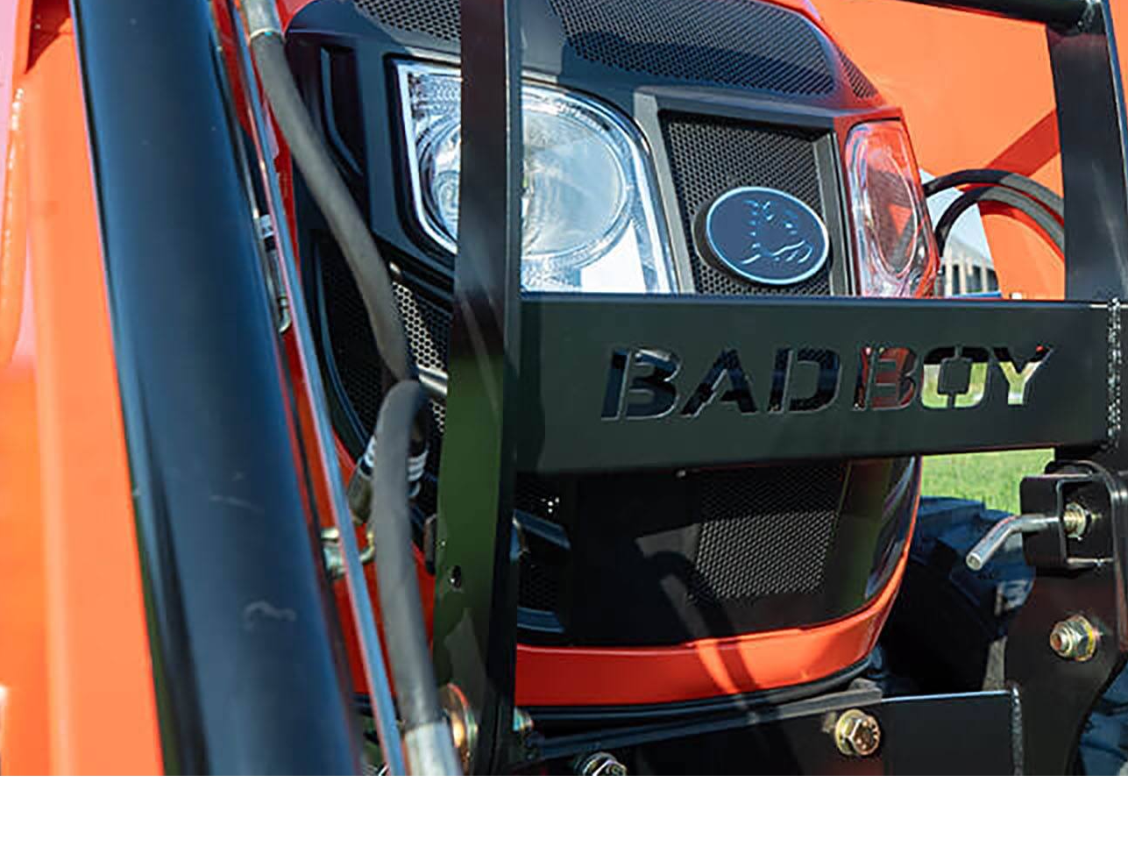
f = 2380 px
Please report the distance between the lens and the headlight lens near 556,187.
About 2.20 m.
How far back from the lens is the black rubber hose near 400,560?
1.59 m.
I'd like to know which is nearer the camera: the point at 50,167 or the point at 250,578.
The point at 250,578 is the nearer one.
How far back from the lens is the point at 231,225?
That's 1.64 m.
